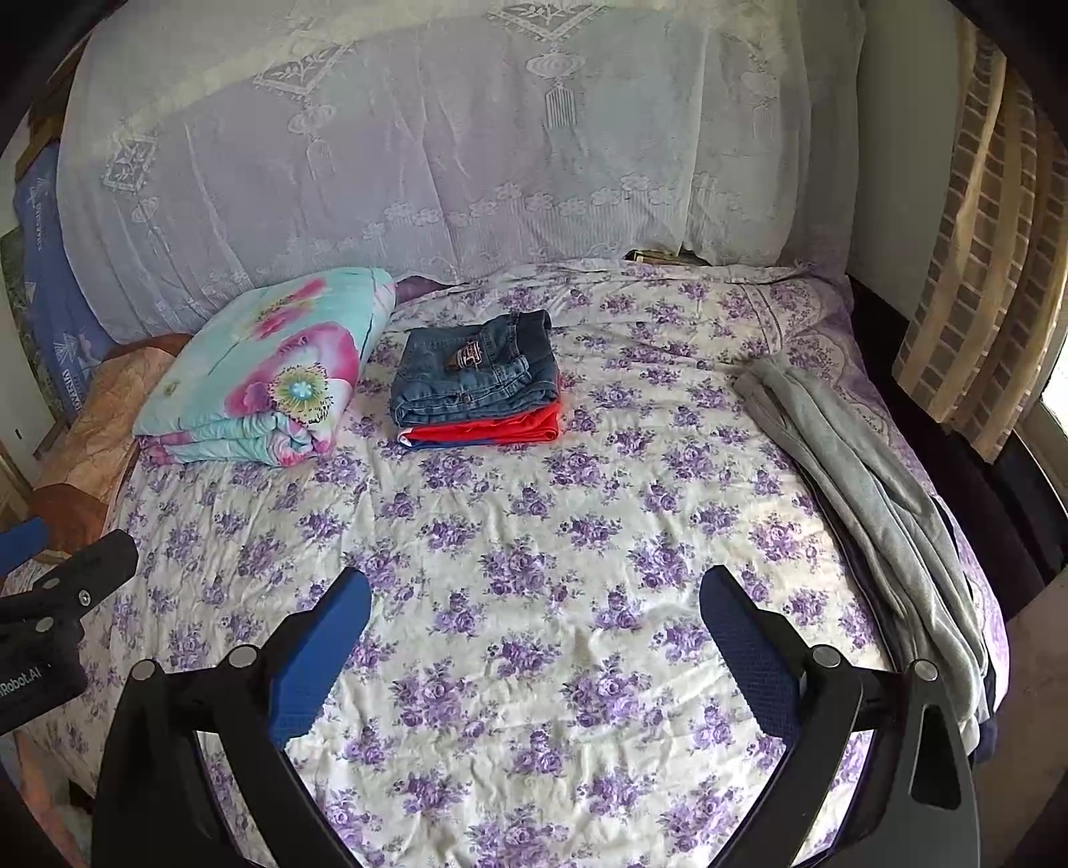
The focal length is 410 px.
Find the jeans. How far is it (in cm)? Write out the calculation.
Position in the image: (494, 368)
Endpoints: (393, 382), (554, 358)
Apparent size = √((554 − 393)² + (382 − 358)²) = 163 px
Actual size ≈ 22.2 cm
Distance from the camera = focal length × actual size / apparent size = 410 × 22.2 / 163 = 55.8 cm
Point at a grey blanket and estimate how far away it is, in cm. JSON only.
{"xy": [873, 511], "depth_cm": 41.8}
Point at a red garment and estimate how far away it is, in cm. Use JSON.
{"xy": [539, 426], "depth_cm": 56.2}
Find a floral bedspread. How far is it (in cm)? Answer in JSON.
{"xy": [535, 700], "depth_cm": 32.8}
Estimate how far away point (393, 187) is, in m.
0.62
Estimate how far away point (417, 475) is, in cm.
52.0
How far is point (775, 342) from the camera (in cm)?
67.3
